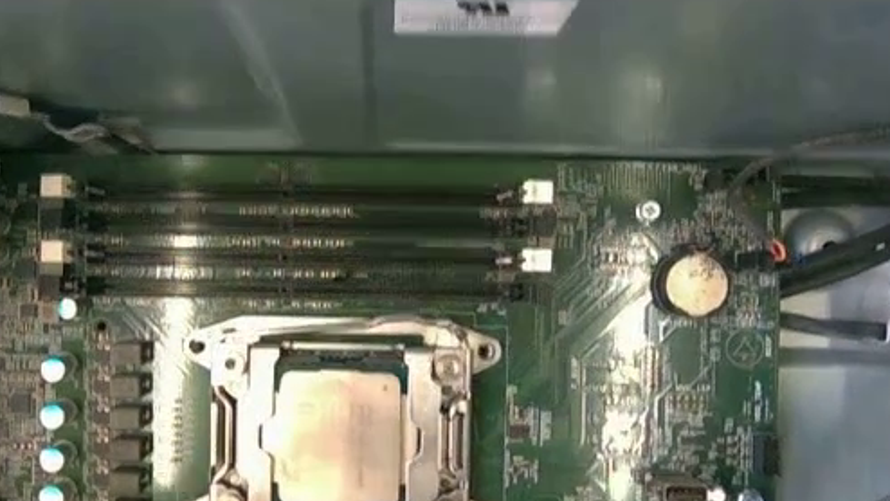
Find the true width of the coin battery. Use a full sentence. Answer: For the coin battery, the width is 25 mm.
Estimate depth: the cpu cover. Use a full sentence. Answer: From the lens, the cpu cover is about 232 mm away.
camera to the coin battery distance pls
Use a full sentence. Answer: The camera is separated from the coin battery by 227 mm.
